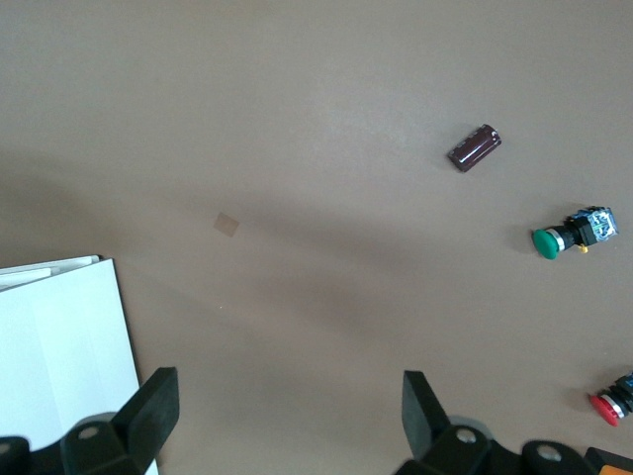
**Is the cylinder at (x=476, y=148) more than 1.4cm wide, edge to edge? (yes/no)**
yes

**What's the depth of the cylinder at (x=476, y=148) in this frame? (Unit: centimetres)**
About 42.8cm from the camera.

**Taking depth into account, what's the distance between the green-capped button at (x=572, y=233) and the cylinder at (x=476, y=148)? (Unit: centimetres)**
~14.7cm

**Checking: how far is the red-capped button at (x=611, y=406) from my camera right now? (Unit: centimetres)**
Close to 46.4cm.

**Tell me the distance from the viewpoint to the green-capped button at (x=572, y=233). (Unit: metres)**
I'd estimate 0.434m.

